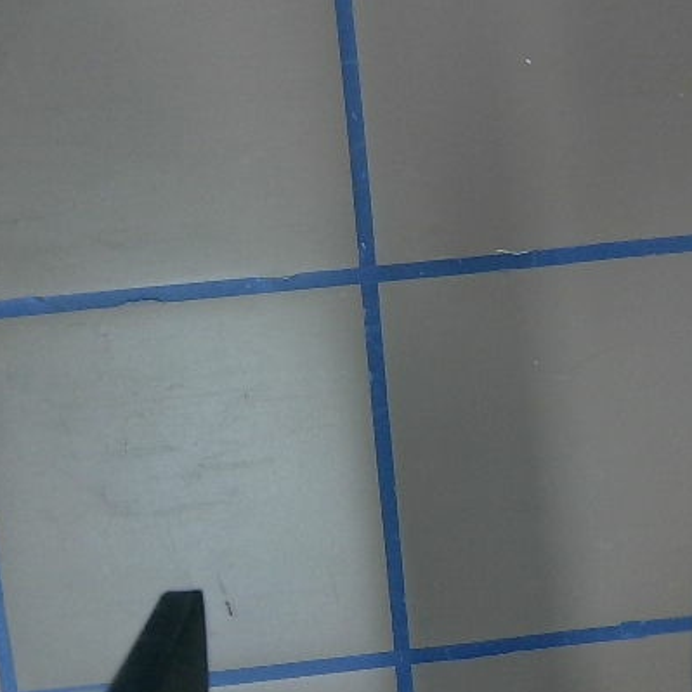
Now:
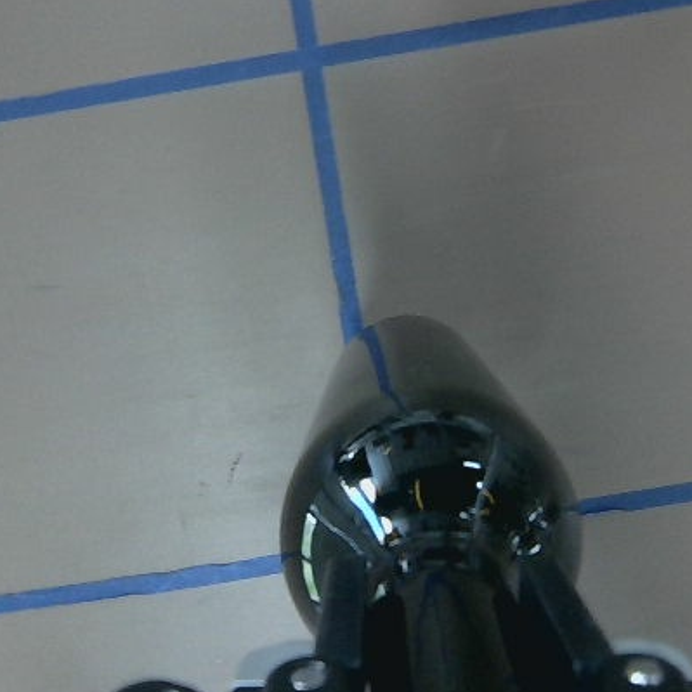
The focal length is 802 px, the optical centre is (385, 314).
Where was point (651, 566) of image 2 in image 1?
[184, 354]
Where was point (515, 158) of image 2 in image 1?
out of view
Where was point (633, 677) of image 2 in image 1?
on the gripper
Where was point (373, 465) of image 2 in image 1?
out of view
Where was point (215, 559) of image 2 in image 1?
out of view
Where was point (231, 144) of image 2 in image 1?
out of view
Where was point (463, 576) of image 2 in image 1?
out of view
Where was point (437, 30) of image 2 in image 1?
out of view
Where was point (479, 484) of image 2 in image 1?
out of view
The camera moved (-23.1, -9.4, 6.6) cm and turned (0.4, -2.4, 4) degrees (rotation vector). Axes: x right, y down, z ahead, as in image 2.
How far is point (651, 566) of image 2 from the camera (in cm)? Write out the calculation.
Same point in image 1: (184, 354)
Lens distortion: small
Without the rotation = (184, 354) rotated by (-0.4, 2.4, -4) degrees = (223, 372)
Parallax in x = 223 - 651 = -428 px
Pixels from centre = 223 - 385 = -162 px
Depth = (focal length · move right - pixels from centre · move ahead) / parallax = (802 · (-23.1) - (-162) · 6.6) / (-428) = (-18526.2 - (-1069.2)) / (-428) = -17457 / (-428) = 40.8 cm
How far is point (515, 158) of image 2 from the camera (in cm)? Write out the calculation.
Same point in image 1: out of view, so can't triangulate
Depth by eye ≈ 38.6 cm
